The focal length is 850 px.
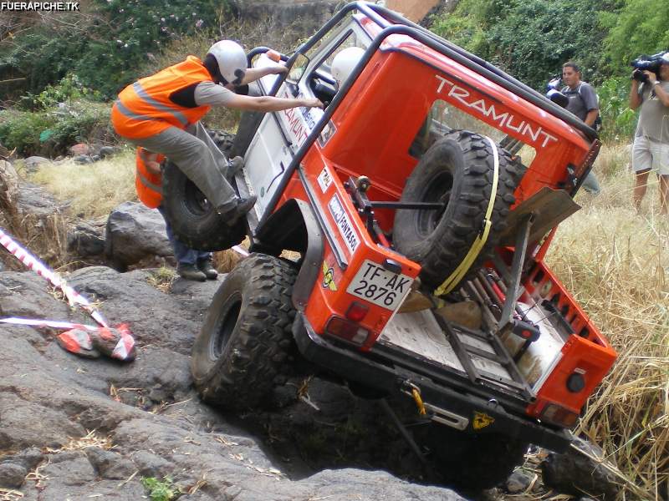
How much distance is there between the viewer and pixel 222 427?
4961 millimetres

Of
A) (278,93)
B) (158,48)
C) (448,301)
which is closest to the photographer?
(448,301)

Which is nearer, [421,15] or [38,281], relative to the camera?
[38,281]

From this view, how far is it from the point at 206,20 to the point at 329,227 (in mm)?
17622

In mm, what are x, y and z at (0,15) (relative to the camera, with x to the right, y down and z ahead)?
(-8771, -6180, 22188)

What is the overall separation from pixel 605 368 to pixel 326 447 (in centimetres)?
181

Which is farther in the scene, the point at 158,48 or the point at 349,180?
the point at 158,48

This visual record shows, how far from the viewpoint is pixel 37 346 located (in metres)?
4.97

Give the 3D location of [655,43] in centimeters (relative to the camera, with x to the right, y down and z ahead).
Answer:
(499, -322, 1314)

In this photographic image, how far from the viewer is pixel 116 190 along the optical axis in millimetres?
11734

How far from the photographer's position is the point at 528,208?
5039 mm

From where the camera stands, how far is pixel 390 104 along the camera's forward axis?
5238 mm

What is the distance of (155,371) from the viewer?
17.4ft

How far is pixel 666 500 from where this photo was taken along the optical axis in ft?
16.6

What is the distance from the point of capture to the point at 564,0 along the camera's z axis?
17656 millimetres

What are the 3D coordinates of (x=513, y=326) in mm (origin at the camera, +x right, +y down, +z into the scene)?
(1019, 435, 4801)

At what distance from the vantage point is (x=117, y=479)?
3.45m

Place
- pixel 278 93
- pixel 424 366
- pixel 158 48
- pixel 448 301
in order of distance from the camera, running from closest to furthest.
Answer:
pixel 424 366
pixel 448 301
pixel 278 93
pixel 158 48

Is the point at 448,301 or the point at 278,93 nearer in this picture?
the point at 448,301

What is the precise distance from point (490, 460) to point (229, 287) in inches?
75.3

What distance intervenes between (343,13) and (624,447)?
3645 mm

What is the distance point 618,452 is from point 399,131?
245cm

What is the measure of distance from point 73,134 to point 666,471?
1450cm
